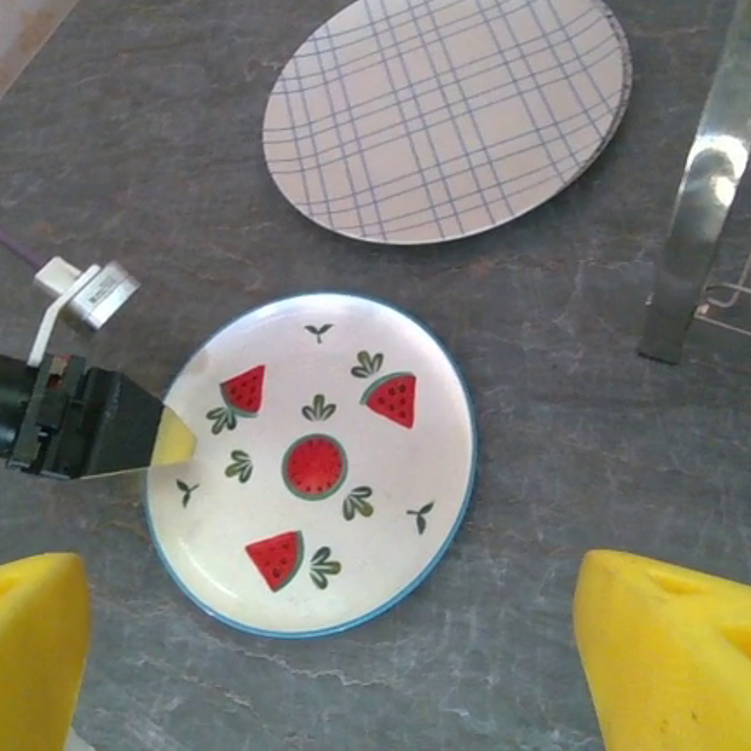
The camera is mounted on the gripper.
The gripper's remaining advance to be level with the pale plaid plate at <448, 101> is 43 centimetres.
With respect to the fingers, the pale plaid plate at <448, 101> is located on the right.
